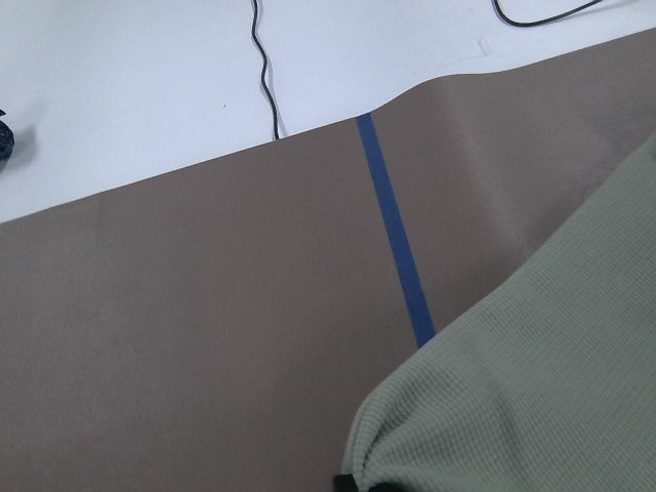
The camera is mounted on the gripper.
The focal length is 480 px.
What's the depth of the point at 579,248 in this frame? Use centimetres.
=> 23.0 centimeters
How far does the camera sit from the point at 196,178? Use centimetres.
=> 32.3 centimeters
For this photo, is the point at 393,331 or the point at 113,229 closer to the camera?
=> the point at 393,331
What's the distance from my viewpoint to the point at 339,147? Use centimetres.
=> 30.6 centimeters
The point at 293,220 is how far from the point at 35,446? Use centimetres.
=> 18.9 centimeters
